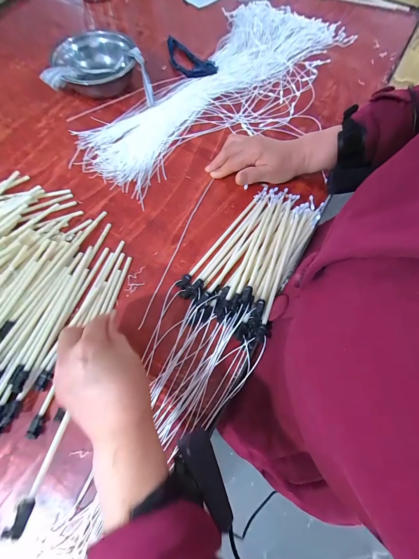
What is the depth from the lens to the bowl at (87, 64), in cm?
47.8
